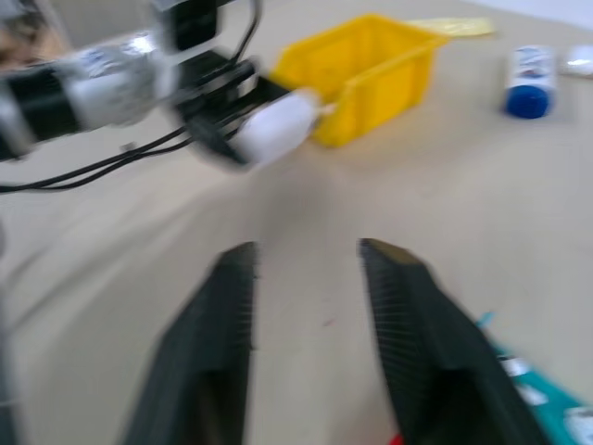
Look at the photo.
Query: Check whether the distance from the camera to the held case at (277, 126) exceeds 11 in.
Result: no
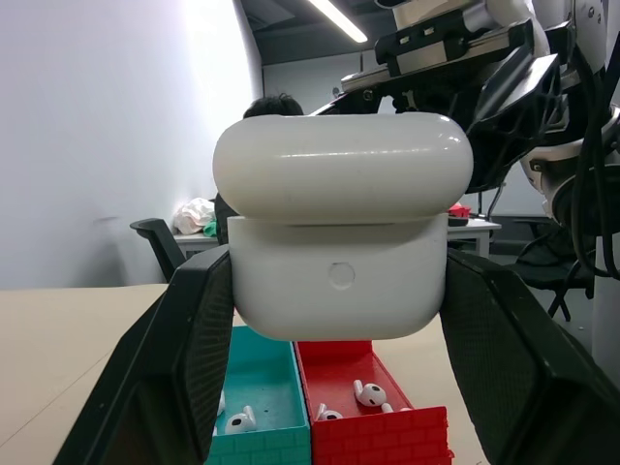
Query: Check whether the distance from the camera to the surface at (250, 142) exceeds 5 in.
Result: no
